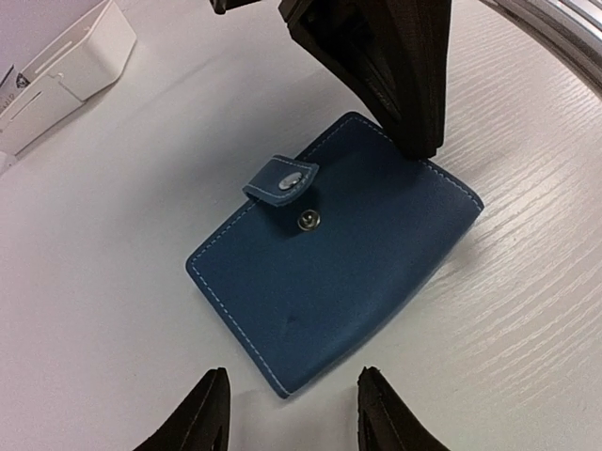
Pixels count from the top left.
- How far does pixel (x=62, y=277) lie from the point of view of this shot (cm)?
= 19.6
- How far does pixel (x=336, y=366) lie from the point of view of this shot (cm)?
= 11.8
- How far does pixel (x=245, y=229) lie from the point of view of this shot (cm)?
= 13.7
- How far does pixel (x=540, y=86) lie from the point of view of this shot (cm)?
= 12.8
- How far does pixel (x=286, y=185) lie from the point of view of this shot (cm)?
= 12.5
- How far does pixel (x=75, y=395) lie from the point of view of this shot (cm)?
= 15.4
